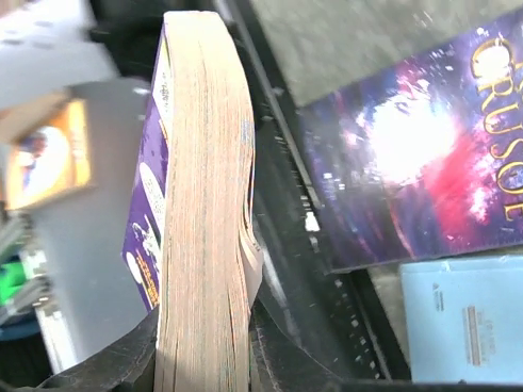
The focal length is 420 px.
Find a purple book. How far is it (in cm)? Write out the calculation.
Location: (434, 154)
Opposite edges: (427, 51), (459, 253)
Span in pixels = sqrt((459 - 427)^2 + (253 - 51)^2) = 205 px
Physical span ≈ 14.9 cm
Depth = focal length * physical span / span in pixels = 420 * 14.9 / 205 = 30.5 cm
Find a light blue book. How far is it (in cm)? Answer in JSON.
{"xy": [483, 314], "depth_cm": 30.3}
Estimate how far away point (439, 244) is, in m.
0.312
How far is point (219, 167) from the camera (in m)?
0.117
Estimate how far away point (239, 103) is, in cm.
12.4
